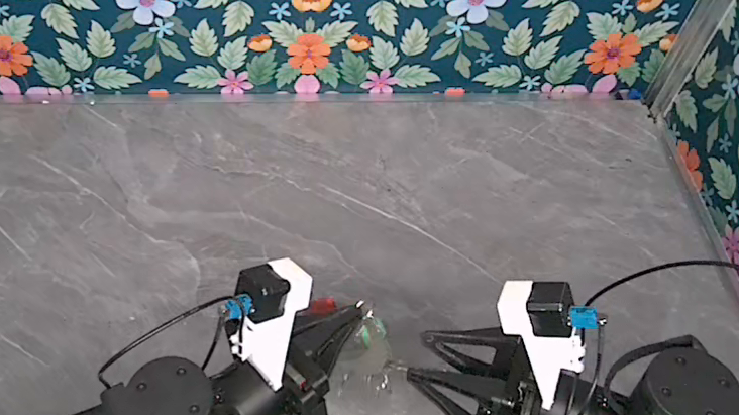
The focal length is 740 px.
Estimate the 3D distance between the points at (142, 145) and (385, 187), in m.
0.386
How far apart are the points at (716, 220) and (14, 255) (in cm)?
105.3
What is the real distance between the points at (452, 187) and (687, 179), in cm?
40.1
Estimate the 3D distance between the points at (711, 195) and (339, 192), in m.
0.581
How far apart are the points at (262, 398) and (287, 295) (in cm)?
9.1
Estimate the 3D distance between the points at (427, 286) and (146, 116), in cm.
52.3
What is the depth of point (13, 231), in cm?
107.1
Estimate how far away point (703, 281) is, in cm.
101.8
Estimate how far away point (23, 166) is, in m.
1.157
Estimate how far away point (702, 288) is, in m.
1.012
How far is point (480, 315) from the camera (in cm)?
97.8
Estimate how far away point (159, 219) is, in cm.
108.8
